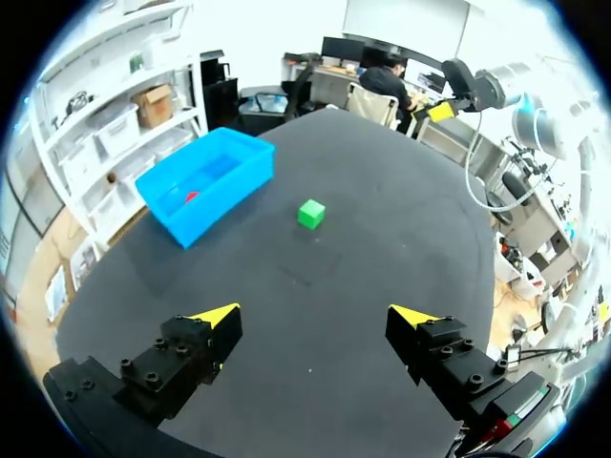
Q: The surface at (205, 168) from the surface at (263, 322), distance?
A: 0.347 metres
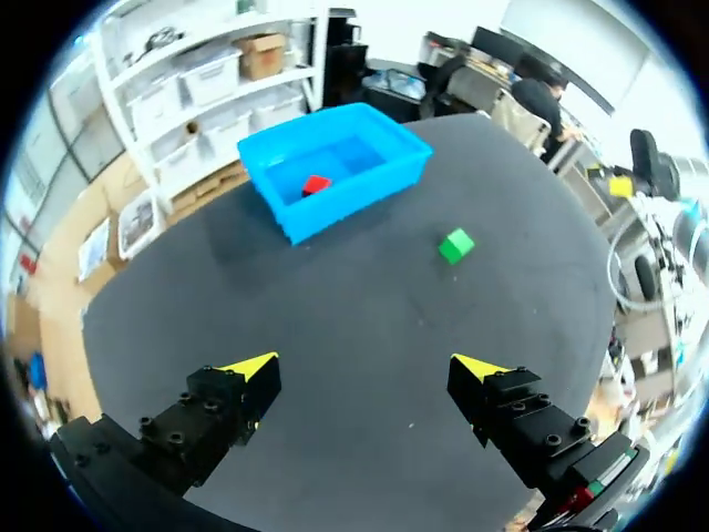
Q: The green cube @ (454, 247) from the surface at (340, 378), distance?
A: 0.204 metres
